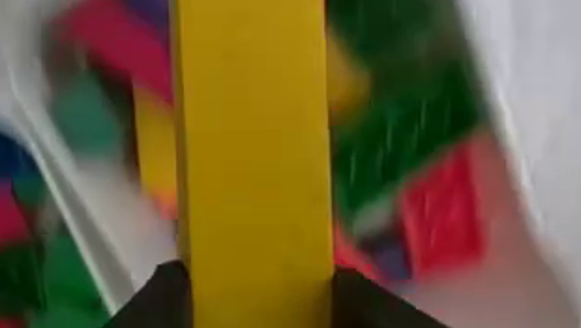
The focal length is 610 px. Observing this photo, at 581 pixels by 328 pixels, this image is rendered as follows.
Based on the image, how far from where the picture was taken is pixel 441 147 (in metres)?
0.235

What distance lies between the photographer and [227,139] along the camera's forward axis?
9.8 centimetres

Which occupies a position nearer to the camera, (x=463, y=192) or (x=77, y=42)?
(x=77, y=42)

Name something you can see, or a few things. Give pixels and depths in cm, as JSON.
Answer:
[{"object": "long yellow plastic bar brick", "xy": [248, 178], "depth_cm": 9.9}]

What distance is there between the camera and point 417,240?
0.276 m

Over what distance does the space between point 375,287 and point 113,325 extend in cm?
4.1

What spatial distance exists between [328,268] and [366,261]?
18.8 cm

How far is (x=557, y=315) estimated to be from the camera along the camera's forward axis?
9.24 inches

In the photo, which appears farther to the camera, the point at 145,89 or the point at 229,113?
the point at 145,89

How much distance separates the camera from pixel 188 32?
0.098 m

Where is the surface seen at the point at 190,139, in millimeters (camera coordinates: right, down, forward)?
(-16, -4, 97)

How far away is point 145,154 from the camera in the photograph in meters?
0.224

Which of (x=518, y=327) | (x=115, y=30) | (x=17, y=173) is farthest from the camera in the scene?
(x=518, y=327)

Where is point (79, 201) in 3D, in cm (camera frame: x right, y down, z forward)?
(-7.1, 1.2, 19.6)

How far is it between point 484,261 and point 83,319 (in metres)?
0.179

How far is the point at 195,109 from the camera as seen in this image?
3.84 inches

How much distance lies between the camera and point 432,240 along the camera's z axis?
276 millimetres

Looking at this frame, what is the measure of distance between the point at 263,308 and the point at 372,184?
0.434 feet
